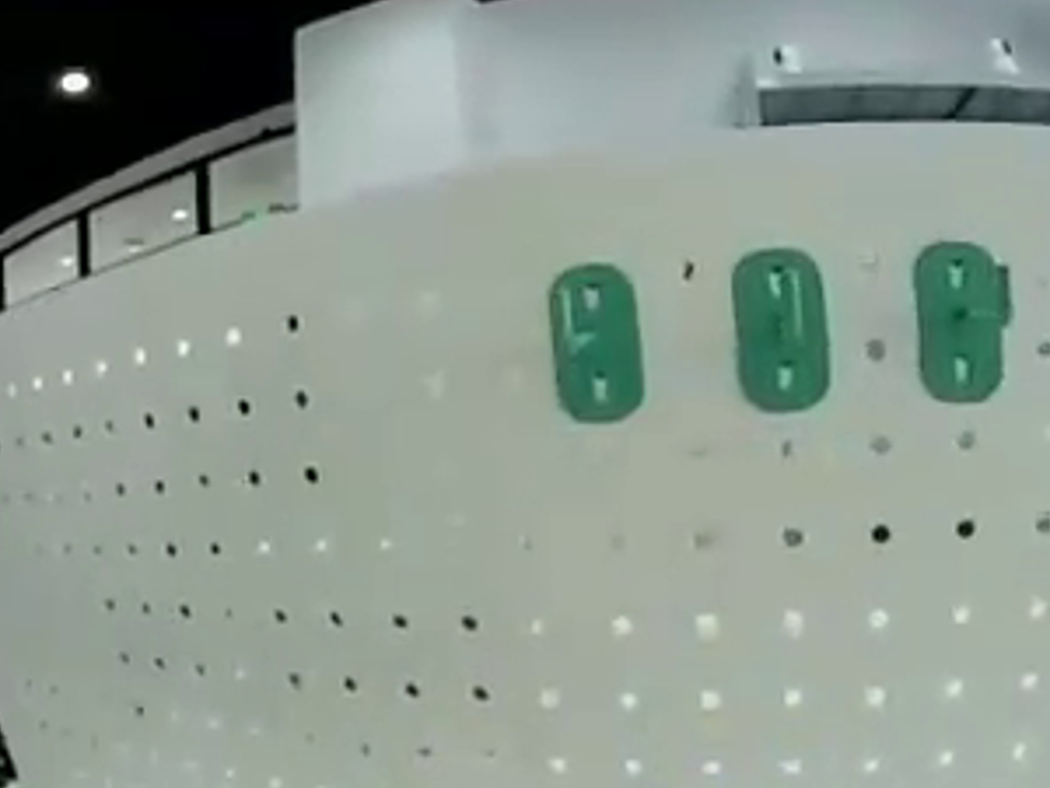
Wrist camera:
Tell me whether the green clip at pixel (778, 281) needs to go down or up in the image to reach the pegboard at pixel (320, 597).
Down
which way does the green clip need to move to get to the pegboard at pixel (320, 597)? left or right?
Left
